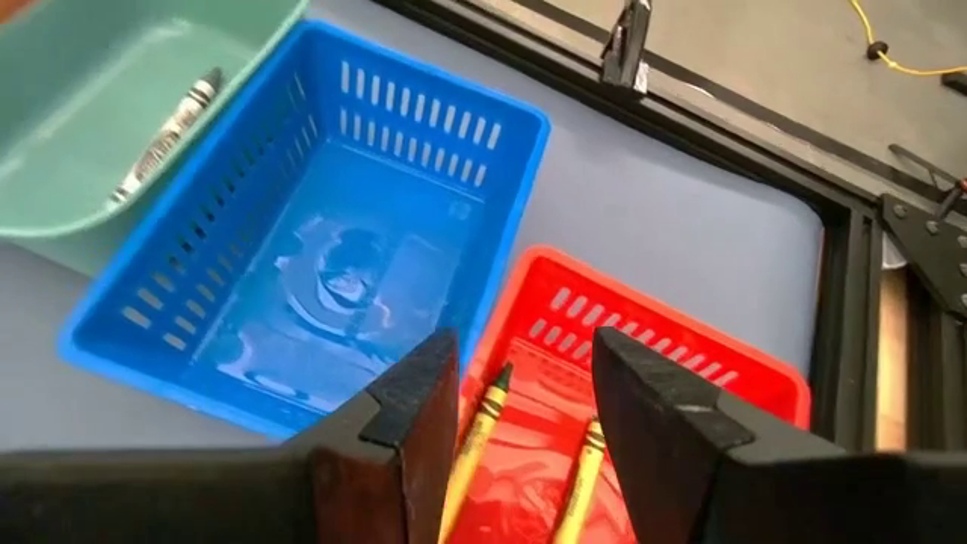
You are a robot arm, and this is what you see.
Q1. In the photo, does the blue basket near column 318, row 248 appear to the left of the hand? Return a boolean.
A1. True

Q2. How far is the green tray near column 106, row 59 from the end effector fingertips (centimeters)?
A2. 25.6 centimeters

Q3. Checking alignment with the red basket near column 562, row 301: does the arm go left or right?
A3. Right

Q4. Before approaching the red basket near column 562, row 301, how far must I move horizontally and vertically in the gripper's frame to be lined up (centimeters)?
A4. 2.1 centimeters right; 2.3 centimeters down

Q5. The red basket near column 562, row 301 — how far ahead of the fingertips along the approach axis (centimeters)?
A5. 8.0 centimeters

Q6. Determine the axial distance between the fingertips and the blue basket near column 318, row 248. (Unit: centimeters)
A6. 11.2 centimeters

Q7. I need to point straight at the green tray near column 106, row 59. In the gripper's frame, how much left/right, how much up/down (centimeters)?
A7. 19.0 centimeters left; 6.8 centimeters up

